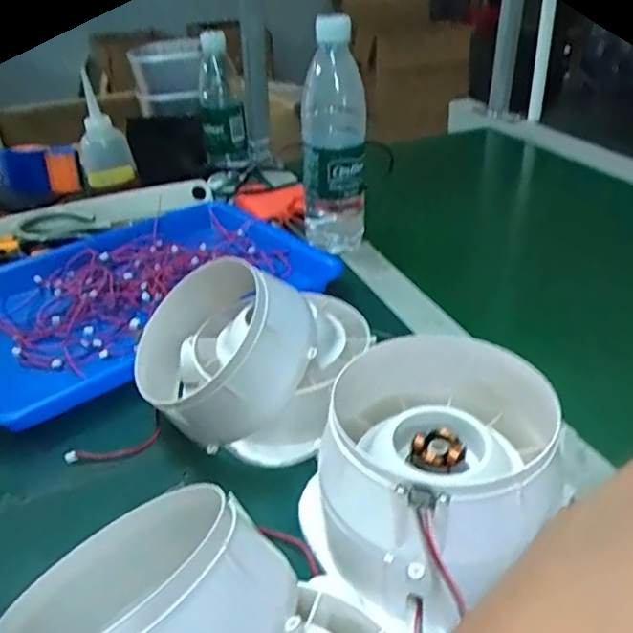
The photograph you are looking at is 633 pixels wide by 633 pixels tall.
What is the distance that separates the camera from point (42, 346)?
20.84 inches

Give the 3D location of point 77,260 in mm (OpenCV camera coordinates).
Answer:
(-240, -56, 615)

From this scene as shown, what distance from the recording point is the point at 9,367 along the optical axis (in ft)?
1.647

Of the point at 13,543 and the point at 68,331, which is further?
the point at 68,331

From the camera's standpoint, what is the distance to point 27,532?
379 mm

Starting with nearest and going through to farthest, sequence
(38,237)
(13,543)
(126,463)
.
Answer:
1. (13,543)
2. (126,463)
3. (38,237)

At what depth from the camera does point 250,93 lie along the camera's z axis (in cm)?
85.8

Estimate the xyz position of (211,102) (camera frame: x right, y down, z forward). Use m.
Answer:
(-0.141, -0.288, 0.824)

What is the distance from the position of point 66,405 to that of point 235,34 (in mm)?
581

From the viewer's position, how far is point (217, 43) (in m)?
0.802

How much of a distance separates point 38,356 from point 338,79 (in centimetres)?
36.5

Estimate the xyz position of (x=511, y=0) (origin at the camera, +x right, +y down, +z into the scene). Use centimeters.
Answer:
(30.4, -49.3, 95.3)

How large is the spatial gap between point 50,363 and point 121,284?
116 millimetres

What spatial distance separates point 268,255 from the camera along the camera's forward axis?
63.4 centimetres

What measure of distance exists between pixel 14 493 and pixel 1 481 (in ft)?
0.055

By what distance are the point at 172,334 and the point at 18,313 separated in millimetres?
216

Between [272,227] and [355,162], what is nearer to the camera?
[355,162]

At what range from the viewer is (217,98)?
2.728 ft

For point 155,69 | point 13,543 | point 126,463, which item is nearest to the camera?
point 13,543

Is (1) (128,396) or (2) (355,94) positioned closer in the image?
(1) (128,396)

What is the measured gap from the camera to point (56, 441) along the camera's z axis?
0.434m

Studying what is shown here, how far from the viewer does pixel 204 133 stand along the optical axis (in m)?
0.853

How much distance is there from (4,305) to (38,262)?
5.5cm
